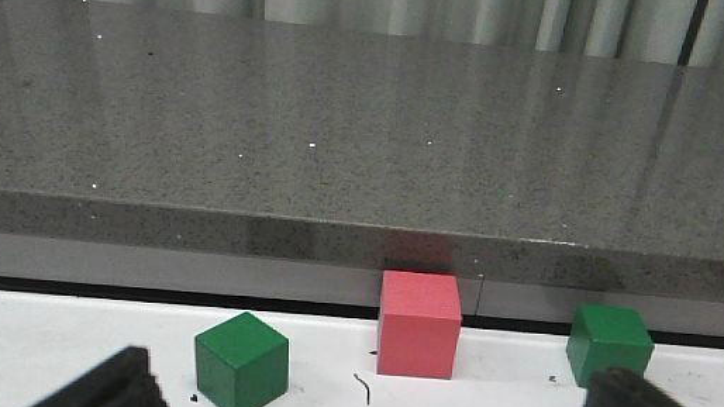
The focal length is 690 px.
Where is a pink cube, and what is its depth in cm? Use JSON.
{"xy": [420, 317], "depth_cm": 51.2}
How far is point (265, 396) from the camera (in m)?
0.494
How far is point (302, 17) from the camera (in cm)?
108.5
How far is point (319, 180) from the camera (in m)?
0.612
